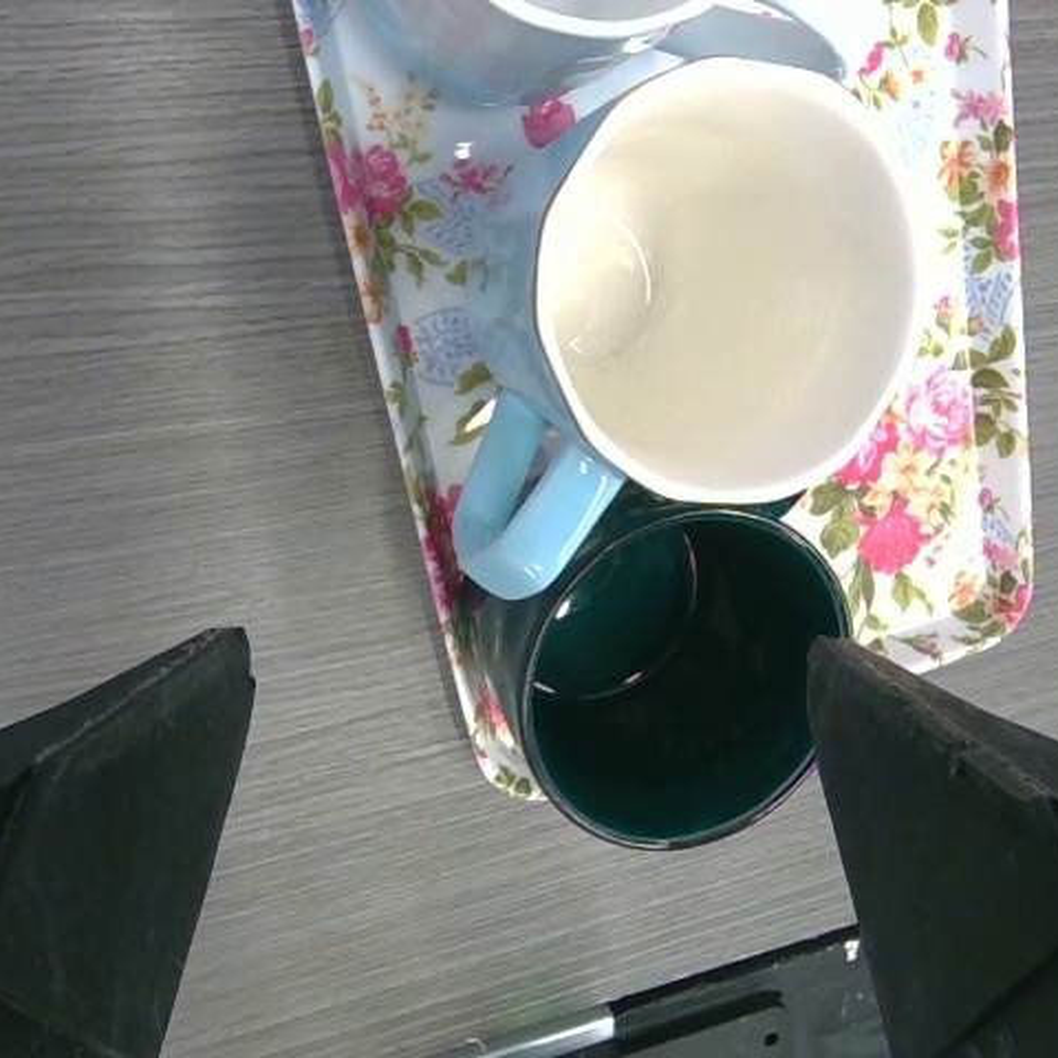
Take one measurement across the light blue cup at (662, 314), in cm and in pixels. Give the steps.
Physical span: about 7.8 cm
Opposite edges: (587, 116), (734, 503)
Span in pixels = sqrt((734 - 587)^2 + (503 - 116)^2) = 414 px
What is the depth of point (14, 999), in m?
0.082
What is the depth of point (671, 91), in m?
0.169
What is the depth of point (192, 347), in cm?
26.3
